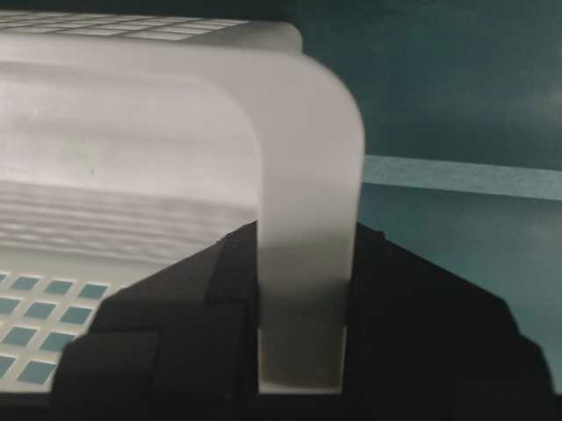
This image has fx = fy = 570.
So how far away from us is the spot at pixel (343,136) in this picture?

about 10.2 cm

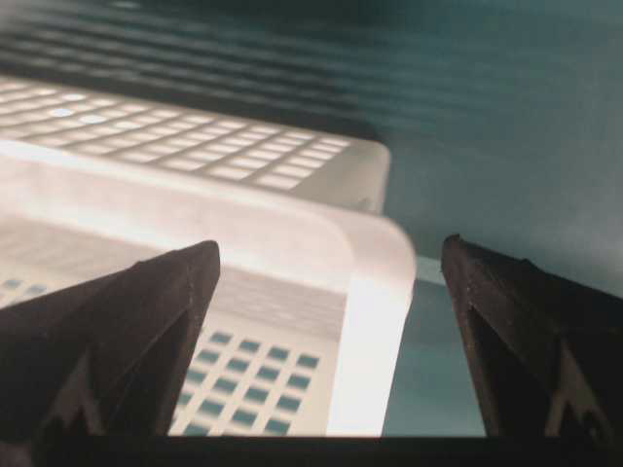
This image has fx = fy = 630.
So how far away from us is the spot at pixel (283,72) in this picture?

about 27.1 cm

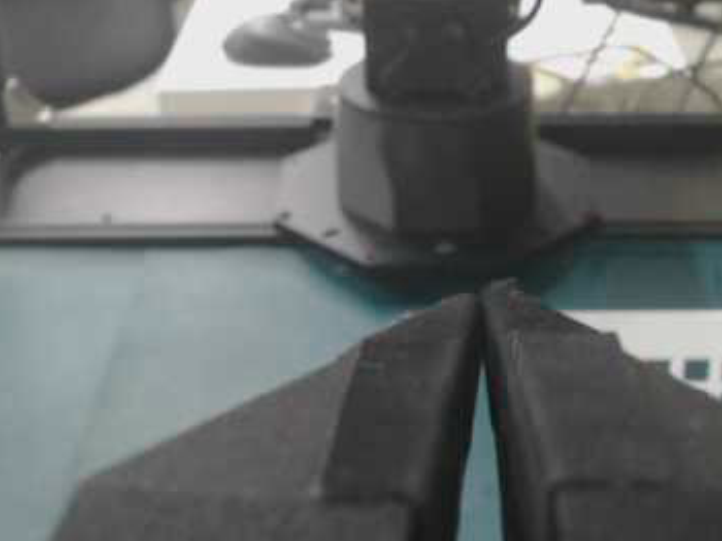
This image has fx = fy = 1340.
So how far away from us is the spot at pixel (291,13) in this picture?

about 150.7 cm

